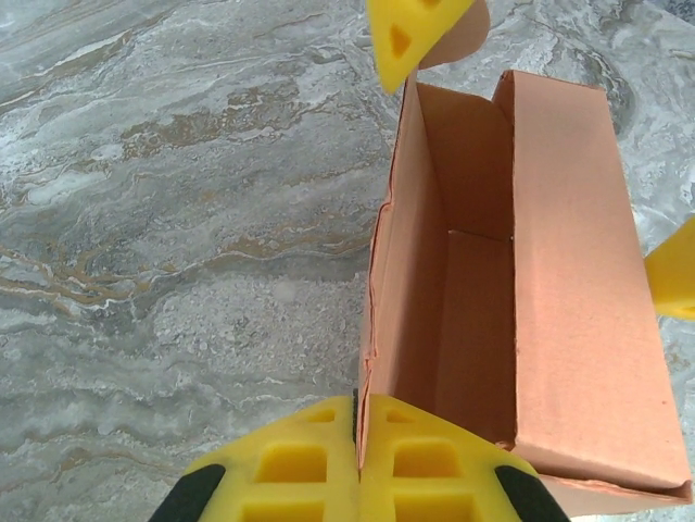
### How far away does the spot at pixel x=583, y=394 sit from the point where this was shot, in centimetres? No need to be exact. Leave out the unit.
10

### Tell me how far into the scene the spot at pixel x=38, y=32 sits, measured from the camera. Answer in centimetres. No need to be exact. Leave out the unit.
28

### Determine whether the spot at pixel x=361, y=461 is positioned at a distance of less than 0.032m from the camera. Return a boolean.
False

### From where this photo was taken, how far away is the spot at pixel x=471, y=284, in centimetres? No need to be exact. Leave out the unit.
22

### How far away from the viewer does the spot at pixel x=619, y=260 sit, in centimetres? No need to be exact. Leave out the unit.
12

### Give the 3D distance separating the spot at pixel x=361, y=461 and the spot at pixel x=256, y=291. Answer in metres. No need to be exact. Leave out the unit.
0.17

